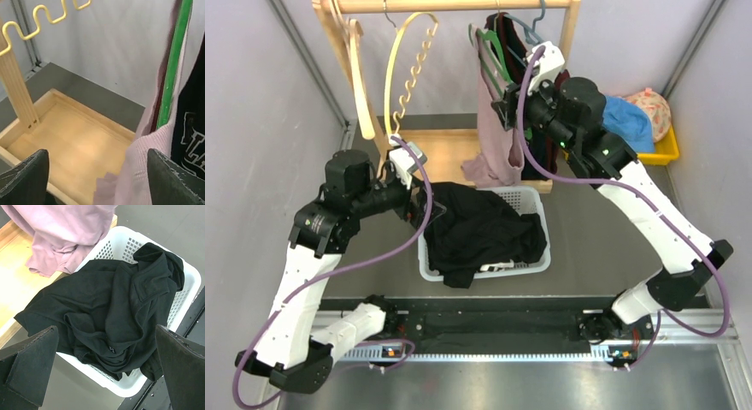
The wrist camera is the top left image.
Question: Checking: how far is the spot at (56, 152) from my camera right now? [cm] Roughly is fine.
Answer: 66 centimetres.

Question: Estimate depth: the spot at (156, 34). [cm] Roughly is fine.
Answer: About 58 centimetres from the camera.

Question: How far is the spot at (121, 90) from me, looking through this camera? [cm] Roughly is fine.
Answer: The spot at (121, 90) sits about 78 centimetres away.

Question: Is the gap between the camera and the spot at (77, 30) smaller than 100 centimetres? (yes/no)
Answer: Yes

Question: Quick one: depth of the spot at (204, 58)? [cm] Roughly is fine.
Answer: Close to 36 centimetres.

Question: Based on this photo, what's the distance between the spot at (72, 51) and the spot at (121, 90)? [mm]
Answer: I'd say 196 millimetres.

